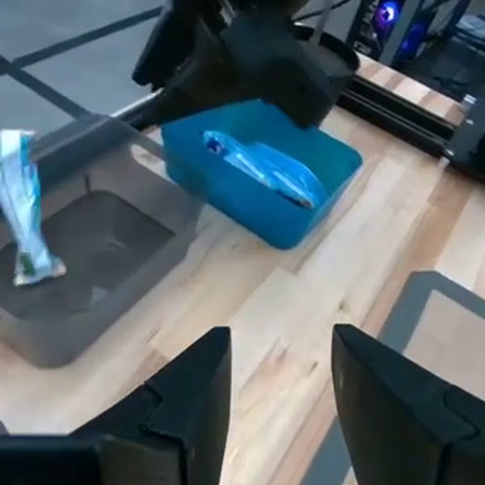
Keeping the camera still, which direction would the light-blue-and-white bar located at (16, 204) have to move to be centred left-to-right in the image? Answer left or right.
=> Right.
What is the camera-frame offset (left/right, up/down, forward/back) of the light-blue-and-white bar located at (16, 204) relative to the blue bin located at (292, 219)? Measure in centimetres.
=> 21.7 cm to the left, then 0.2 cm up, then 9.2 cm back.
